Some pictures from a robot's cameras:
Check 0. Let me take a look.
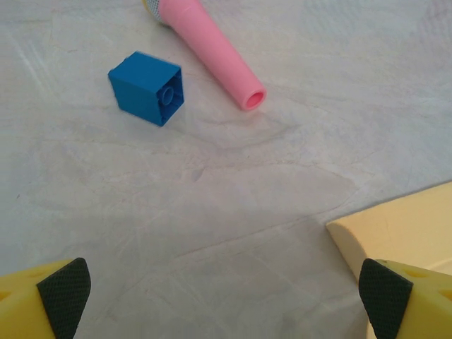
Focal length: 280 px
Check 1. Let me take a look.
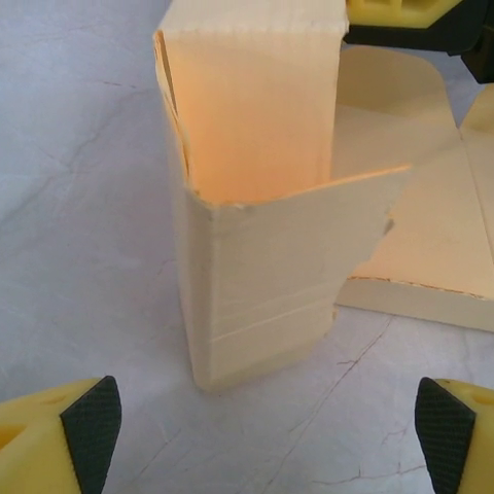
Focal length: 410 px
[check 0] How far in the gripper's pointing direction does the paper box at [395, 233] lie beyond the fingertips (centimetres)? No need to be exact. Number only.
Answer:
5
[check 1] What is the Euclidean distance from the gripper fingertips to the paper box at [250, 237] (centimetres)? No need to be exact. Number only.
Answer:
4
